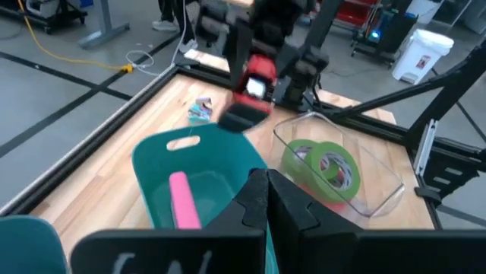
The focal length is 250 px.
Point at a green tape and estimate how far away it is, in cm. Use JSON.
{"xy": [329, 151], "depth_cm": 50.4}
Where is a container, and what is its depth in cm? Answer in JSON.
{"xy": [368, 189], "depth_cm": 56.7}
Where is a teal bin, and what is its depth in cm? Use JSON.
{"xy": [216, 162], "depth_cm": 48.4}
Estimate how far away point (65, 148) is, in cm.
148.8
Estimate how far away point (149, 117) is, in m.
0.596
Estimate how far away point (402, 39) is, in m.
3.592
